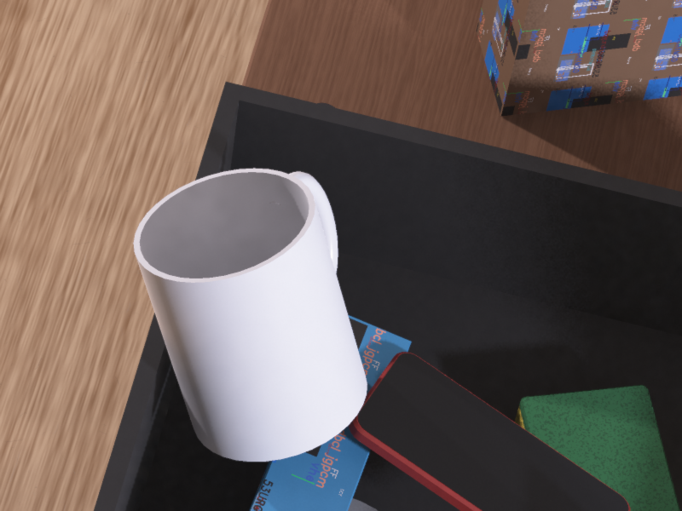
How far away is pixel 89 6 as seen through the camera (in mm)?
2648

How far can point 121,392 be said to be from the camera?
2.44 meters

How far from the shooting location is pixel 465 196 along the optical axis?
1.63 meters

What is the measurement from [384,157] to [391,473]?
0.17 m

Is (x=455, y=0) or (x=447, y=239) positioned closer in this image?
(x=447, y=239)

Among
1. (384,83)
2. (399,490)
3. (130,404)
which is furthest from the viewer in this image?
(384,83)

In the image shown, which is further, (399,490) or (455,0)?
(455,0)

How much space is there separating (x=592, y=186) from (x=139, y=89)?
105.4cm

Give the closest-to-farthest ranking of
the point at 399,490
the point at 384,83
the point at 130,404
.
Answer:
the point at 130,404
the point at 399,490
the point at 384,83

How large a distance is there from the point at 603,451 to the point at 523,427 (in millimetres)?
45

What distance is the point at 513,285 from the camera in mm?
1691

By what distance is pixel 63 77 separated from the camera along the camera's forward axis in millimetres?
2604

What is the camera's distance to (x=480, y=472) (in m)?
1.53

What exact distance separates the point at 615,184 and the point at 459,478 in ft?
0.61

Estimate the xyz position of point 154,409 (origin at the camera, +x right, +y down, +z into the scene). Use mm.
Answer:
(-94, 77, 1552)

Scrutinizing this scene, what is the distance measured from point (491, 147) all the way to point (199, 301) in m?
0.23

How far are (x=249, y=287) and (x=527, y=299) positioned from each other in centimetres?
29.3

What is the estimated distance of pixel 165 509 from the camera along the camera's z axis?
63.10 inches

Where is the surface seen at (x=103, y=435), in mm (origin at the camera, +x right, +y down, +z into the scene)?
(-186, 142, 2419)

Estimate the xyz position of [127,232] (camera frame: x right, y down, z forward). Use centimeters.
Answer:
(-17.5, -1.9, 252.5)

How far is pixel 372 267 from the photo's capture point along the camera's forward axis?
5.572 feet

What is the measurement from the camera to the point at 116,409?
2.43m
